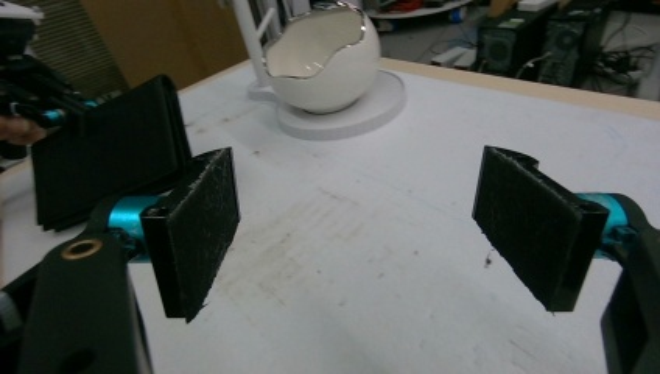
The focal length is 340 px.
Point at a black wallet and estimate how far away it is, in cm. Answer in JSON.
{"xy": [125, 158], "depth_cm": 31.1}
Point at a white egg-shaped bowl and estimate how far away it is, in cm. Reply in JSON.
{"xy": [310, 45], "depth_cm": 43.4}
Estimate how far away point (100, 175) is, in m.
0.32
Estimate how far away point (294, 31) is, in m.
0.42
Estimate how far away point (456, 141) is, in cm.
33.4
